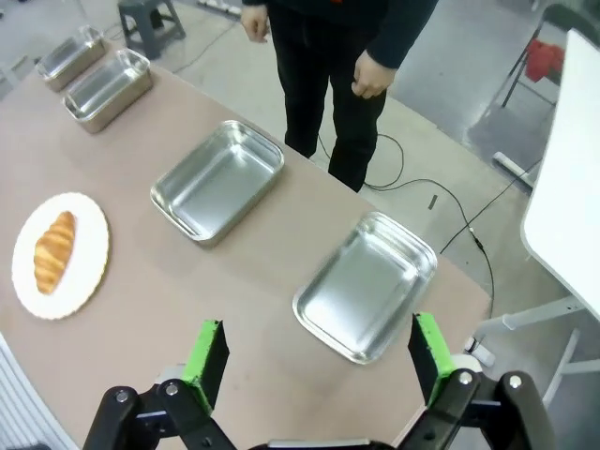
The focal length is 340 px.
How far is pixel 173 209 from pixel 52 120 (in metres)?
0.43

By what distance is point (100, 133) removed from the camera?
22.41 inches

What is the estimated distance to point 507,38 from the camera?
2.10m

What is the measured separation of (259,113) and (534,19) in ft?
10.03

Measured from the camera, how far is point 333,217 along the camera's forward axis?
0.51 metres

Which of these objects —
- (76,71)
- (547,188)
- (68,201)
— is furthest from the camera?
(76,71)

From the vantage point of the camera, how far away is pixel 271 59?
6.215 feet

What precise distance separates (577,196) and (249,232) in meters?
0.66

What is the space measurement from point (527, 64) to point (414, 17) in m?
1.53

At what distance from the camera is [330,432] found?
1.295ft

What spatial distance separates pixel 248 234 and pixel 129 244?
193 millimetres

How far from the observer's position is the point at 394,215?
149.0 cm

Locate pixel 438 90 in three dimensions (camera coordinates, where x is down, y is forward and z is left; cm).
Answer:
(-85.4, 181.4, -83.2)

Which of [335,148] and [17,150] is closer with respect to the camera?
[17,150]

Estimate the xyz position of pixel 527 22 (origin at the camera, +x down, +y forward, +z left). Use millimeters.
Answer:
(-1999, 2268, -2171)

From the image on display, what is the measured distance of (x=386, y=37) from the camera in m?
0.59

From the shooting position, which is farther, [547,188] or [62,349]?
[547,188]

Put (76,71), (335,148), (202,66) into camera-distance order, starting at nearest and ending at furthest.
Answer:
1. (76,71)
2. (335,148)
3. (202,66)

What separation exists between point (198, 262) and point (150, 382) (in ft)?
0.62

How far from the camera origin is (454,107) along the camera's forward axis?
1765mm

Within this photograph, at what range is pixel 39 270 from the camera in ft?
1.40

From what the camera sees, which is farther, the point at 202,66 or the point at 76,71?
the point at 202,66

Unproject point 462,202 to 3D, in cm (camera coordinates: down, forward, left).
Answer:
(-14.4, 152.0, -78.8)
